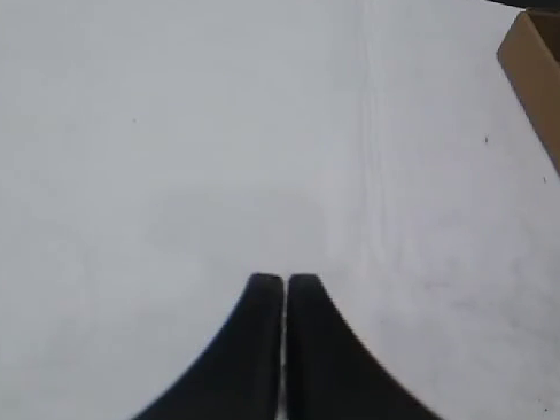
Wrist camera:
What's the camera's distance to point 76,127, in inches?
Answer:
11.9 in, roughly.
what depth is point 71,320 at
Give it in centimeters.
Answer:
Maybe 24.3 cm.
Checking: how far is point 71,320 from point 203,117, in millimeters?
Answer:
The distance is about 139 mm.
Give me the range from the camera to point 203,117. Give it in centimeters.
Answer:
About 32.9 cm.
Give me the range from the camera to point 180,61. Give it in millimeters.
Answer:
About 353 mm from the camera.
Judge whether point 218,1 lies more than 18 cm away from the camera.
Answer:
Yes.
